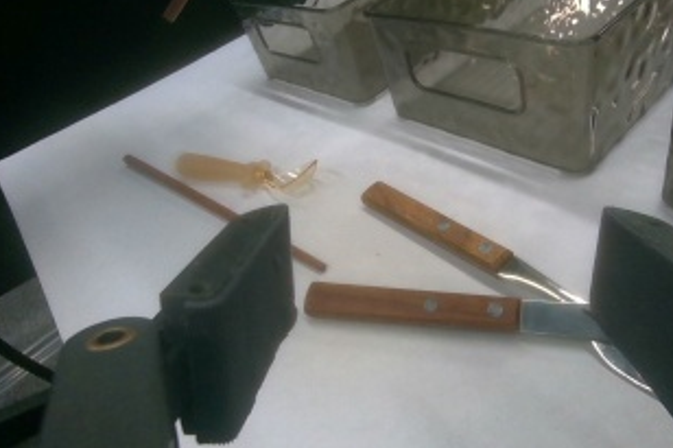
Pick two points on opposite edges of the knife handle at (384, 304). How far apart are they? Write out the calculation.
Real size: about 9.5 cm
Edge pixels: (307, 298), (518, 315)
Apparent size = sqrt((518 - 307)^2 + (315 - 298)^2) = 212 px
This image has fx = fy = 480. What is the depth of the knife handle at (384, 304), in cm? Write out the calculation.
Distance from the camera = focal length * real size / apparent size = 480 * 9.5 / 212 = 21.5 cm
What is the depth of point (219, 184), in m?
0.335
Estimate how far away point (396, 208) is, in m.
0.256
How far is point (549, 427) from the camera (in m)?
0.165
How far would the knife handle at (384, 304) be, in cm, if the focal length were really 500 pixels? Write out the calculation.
Distance from the camera = focal length * real size / apparent size = 500 * 9.5 / 212 = 22.4 cm
